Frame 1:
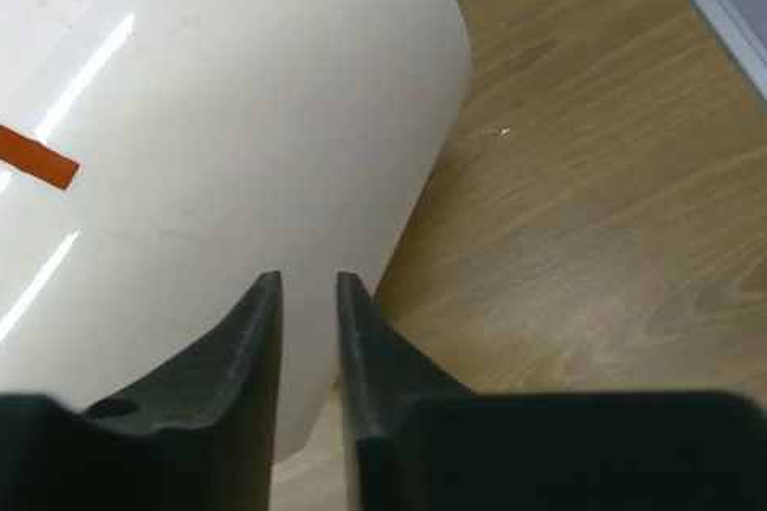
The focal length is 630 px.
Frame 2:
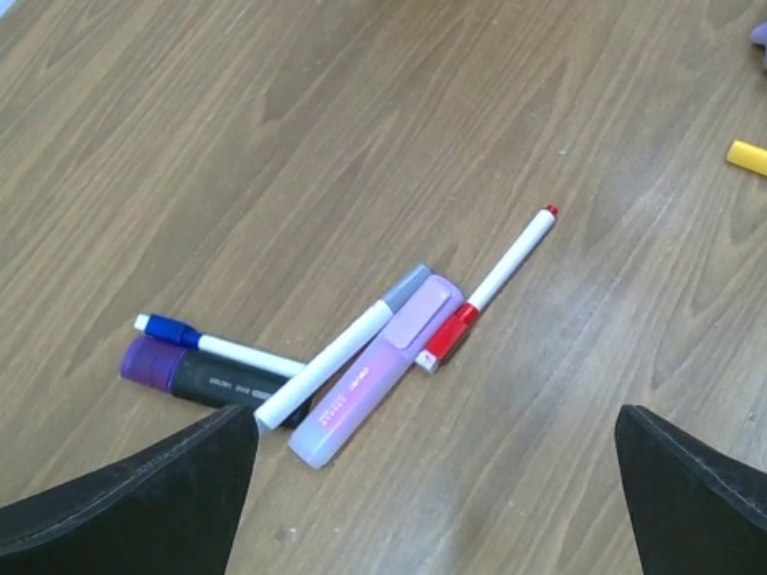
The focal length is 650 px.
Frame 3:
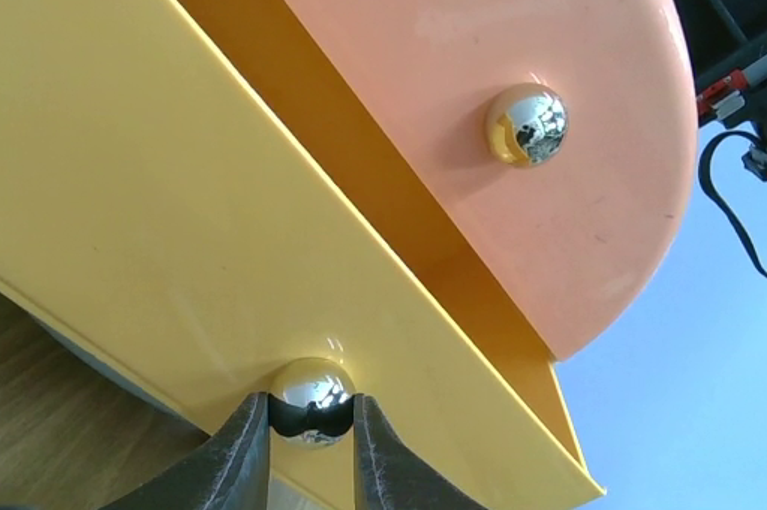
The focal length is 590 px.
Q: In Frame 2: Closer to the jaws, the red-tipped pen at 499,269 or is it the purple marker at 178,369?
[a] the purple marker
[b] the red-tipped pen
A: [b]
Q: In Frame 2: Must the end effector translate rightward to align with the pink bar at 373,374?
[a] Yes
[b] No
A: [b]
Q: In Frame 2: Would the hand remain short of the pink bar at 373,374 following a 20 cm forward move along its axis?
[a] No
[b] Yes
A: [a]
